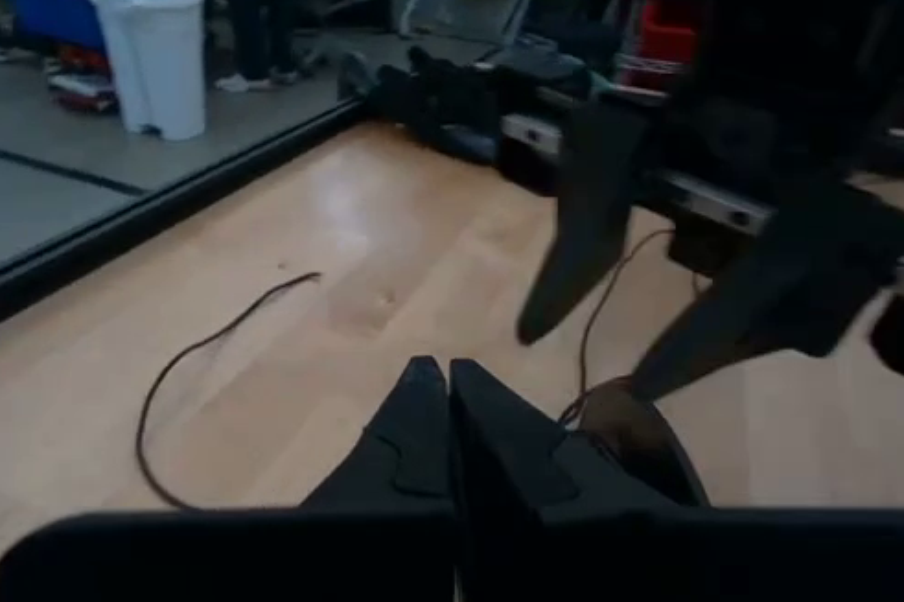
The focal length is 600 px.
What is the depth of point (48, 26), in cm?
277.4
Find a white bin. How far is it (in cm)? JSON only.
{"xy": [148, 8], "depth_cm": 231.7}
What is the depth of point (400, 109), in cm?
55.8
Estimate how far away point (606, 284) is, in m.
0.359
